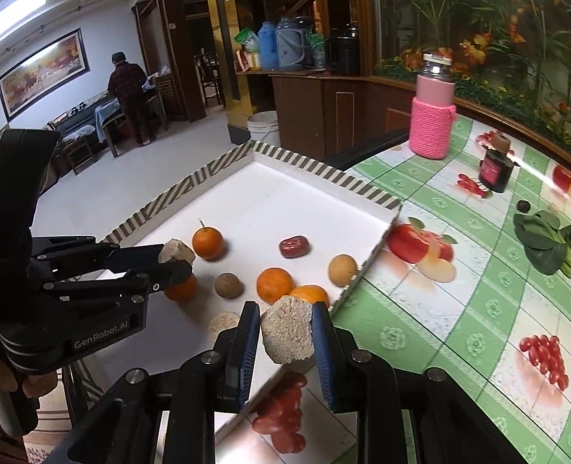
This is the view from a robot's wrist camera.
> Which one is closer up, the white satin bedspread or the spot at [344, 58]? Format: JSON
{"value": null}
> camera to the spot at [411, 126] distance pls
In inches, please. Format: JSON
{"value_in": 15.2}
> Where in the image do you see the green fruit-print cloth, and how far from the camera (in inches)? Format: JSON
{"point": [462, 331], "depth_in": 6.7}
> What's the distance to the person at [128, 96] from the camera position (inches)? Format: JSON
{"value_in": 88.3}
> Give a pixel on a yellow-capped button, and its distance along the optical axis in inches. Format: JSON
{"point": null, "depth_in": null}
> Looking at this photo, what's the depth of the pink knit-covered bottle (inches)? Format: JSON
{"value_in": 13.6}
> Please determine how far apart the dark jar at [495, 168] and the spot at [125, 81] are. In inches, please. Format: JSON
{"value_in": 126.4}
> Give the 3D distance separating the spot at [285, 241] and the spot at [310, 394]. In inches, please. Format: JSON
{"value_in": 5.4}
